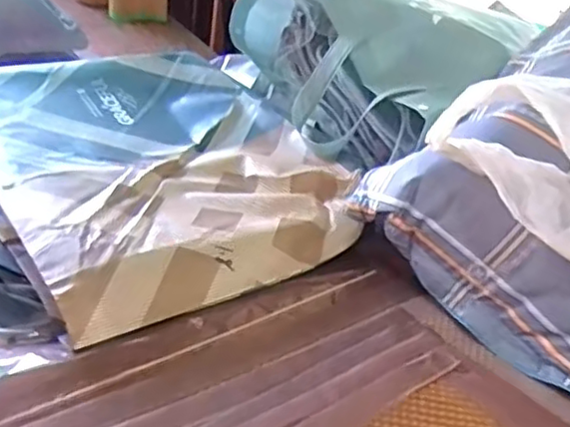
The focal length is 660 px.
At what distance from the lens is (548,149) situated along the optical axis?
717mm

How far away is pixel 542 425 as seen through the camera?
21.04 inches

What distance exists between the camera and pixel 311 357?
23.90 inches

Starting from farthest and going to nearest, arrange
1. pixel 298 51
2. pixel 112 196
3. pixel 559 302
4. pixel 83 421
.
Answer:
pixel 298 51 → pixel 112 196 → pixel 559 302 → pixel 83 421

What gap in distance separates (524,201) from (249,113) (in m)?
0.463

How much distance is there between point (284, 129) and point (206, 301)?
1.134ft

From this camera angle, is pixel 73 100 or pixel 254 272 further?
pixel 73 100

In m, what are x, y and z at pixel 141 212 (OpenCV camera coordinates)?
(-0.154, -0.002, 0.714)

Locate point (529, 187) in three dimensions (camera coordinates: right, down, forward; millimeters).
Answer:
(225, -24, 604)

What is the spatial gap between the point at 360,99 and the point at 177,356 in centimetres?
46.4

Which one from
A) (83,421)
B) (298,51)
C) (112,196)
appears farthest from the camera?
(298,51)

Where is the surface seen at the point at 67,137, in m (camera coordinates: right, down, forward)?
(-0.272, -0.095, 0.832)

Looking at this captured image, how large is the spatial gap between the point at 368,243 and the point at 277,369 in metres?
0.273

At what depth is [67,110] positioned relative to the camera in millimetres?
912

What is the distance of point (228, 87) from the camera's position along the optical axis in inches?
40.85

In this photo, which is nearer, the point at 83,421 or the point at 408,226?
the point at 83,421

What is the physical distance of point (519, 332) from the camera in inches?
25.85

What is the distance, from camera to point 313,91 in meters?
0.886

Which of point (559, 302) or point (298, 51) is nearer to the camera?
point (559, 302)

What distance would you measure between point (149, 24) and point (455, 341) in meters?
2.134

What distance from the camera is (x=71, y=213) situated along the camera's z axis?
68.6 centimetres

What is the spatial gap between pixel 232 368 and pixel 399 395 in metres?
0.148

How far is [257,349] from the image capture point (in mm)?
614
